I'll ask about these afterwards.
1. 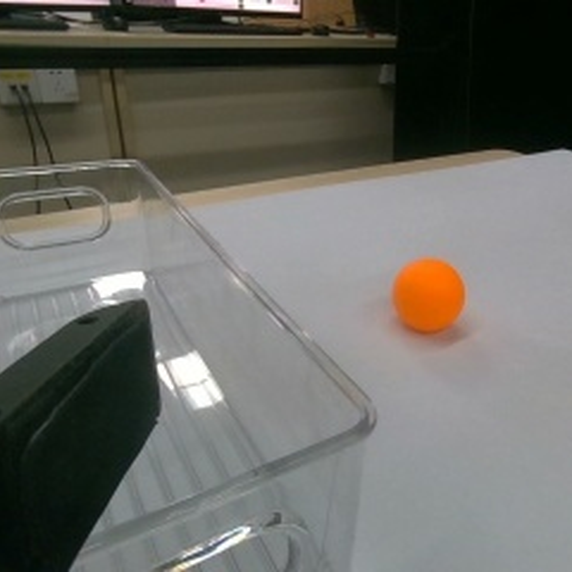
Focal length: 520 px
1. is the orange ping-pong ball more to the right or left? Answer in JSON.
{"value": "right"}
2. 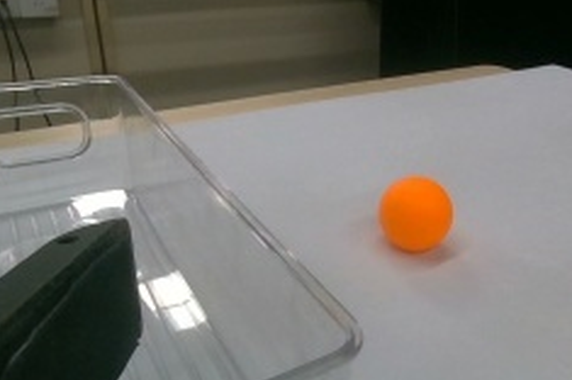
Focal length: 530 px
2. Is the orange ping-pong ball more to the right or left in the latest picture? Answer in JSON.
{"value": "right"}
